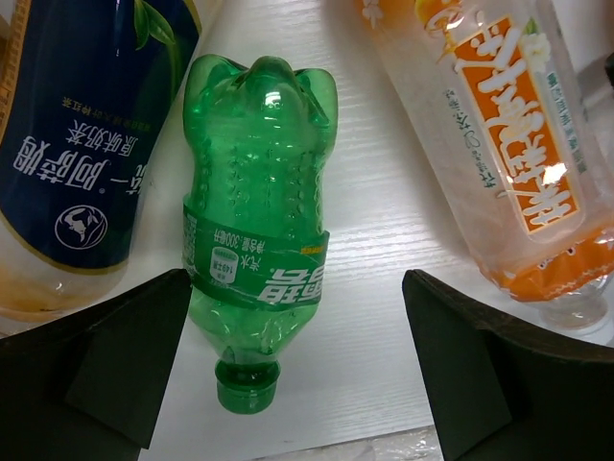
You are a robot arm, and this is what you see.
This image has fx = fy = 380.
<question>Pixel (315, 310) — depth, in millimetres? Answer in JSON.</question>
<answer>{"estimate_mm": 168}</answer>
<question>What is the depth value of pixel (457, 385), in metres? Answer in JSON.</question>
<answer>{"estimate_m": 0.097}</answer>
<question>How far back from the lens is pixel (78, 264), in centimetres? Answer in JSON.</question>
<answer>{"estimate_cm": 13.9}</answer>
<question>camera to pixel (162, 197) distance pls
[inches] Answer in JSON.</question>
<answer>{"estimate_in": 7.4}</answer>
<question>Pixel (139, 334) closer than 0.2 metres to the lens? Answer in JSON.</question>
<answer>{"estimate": true}</answer>
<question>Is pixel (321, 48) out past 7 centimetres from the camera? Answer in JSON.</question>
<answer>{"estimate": true}</answer>
